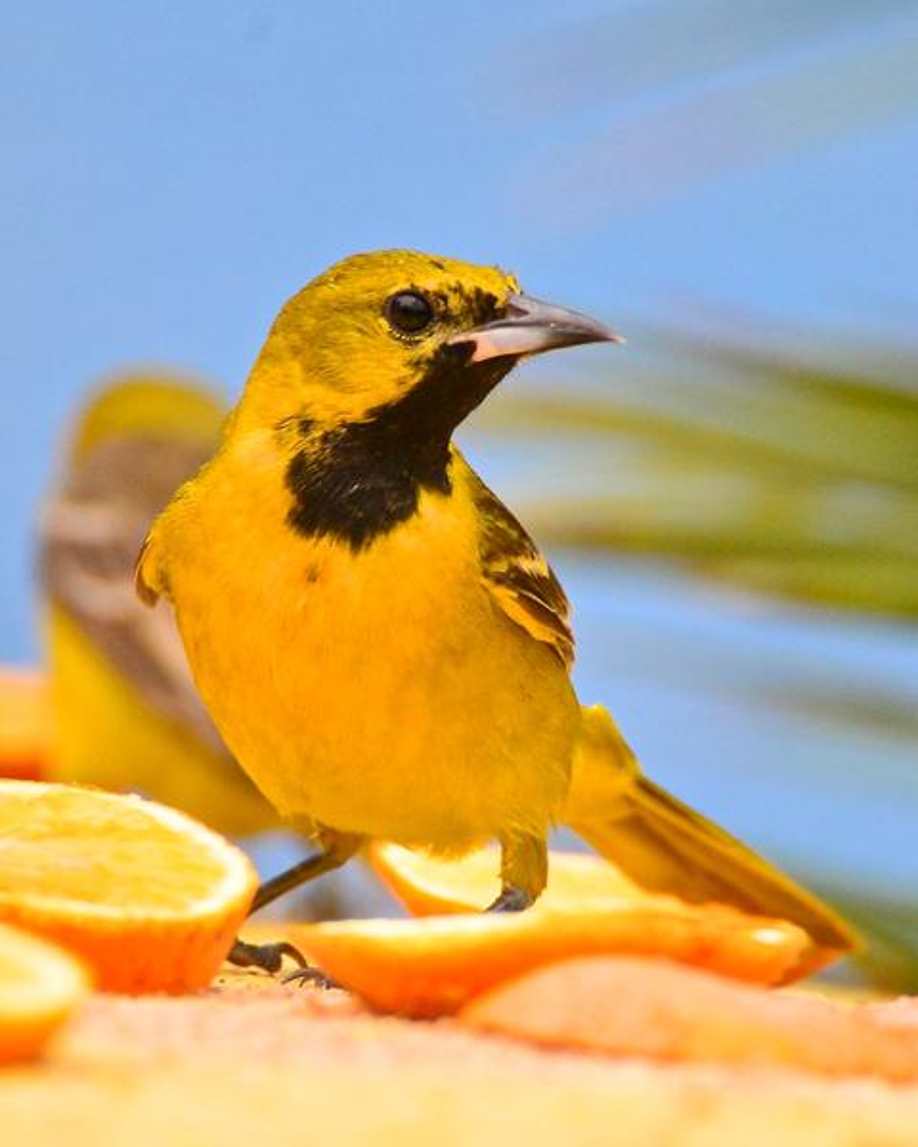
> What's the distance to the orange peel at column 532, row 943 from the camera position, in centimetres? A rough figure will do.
40 cm
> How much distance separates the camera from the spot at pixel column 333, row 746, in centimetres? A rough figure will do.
50 cm
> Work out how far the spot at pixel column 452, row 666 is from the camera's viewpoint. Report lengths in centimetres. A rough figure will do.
50 cm
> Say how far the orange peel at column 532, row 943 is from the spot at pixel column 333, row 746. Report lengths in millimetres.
102 mm
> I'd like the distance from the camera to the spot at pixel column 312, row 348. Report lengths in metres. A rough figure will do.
0.50 m
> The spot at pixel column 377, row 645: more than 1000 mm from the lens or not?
No
